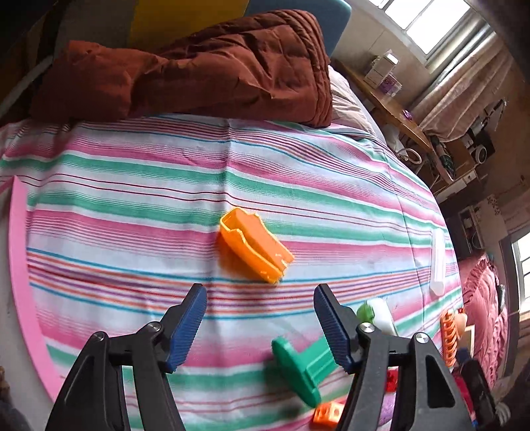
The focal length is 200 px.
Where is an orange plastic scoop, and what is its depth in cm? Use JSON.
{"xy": [255, 247], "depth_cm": 15.9}
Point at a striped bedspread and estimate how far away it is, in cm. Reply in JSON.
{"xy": [132, 185], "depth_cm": 15.6}
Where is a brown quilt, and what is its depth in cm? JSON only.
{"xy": [205, 66], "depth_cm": 17.1}
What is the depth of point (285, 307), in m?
0.170
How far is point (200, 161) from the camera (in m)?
0.192
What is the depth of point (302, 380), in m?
0.117
